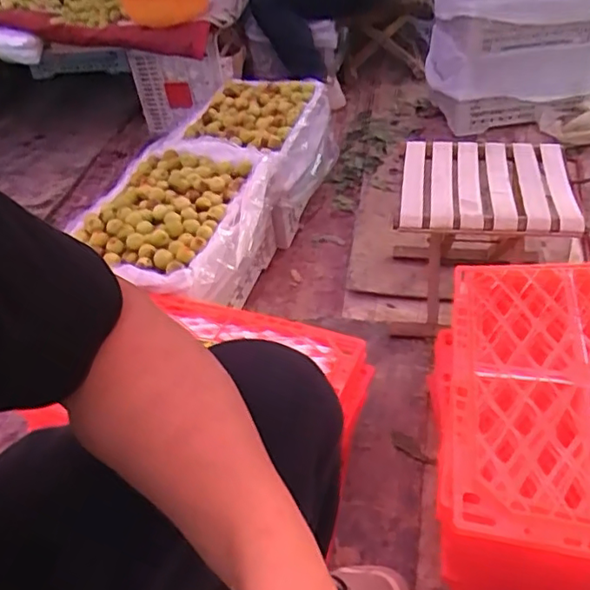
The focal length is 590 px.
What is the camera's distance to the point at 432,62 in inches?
86.87

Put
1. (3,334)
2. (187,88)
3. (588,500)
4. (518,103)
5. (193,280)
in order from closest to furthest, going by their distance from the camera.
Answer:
(3,334)
(588,500)
(193,280)
(518,103)
(187,88)

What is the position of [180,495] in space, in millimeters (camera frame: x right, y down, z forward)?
(-63, 110, 326)

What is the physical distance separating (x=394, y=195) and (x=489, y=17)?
1.601 ft

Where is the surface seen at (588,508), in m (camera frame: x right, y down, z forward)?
(0.291, 0.212, 0.587)

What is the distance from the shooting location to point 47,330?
0.324 metres

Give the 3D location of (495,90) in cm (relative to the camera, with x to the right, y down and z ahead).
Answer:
(56.4, -57.4, 167.2)

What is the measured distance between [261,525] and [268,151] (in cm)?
113.7

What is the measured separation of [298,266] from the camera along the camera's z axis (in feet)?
4.681

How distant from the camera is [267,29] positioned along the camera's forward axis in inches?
83.50

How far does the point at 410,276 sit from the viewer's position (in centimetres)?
129.3

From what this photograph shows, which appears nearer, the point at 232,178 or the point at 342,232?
the point at 232,178

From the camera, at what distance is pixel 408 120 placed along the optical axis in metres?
2.055

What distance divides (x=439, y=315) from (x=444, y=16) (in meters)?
1.140

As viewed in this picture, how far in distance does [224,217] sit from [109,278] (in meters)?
0.777

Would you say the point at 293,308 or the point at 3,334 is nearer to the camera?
the point at 3,334

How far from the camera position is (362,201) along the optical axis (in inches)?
63.18

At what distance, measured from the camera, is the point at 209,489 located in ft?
1.006

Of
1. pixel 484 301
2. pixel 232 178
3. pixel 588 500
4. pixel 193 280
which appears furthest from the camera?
pixel 232 178

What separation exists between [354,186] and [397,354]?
67.3cm

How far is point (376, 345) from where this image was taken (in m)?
1.167

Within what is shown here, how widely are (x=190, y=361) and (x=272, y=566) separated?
14.1cm
